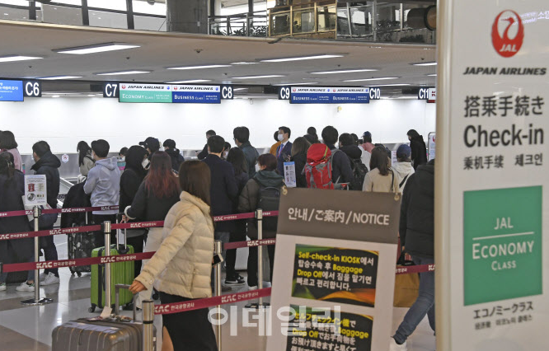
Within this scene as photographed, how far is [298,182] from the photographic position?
10219 millimetres

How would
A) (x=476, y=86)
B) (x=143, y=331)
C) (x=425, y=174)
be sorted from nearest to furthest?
(x=476, y=86), (x=143, y=331), (x=425, y=174)

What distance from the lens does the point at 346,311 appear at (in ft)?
10.5

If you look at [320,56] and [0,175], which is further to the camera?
[320,56]

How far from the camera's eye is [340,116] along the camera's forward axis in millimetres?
29130

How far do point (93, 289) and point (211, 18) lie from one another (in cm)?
453

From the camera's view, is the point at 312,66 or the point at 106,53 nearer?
the point at 106,53

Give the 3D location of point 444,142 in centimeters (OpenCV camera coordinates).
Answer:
(51, -10, 207)

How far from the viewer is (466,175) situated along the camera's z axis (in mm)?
2085

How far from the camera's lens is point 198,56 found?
498 inches

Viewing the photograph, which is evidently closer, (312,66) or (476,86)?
(476,86)

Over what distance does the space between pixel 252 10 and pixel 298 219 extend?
8.43m

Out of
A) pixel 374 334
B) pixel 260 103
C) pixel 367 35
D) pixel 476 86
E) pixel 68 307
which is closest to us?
pixel 476 86

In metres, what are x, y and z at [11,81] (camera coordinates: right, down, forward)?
(-6.33, -2.25, 16.71)

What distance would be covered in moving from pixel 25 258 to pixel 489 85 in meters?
8.30

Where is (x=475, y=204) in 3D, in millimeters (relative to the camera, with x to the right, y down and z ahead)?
(609, 89, 2110)

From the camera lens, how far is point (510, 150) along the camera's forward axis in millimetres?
2175

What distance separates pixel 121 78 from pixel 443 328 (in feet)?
55.8

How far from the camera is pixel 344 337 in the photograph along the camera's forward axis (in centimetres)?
321

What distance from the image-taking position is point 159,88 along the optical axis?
62.3ft

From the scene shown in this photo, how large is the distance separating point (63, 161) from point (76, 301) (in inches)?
493

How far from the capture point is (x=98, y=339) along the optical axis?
171 inches

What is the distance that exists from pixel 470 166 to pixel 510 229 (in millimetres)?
265
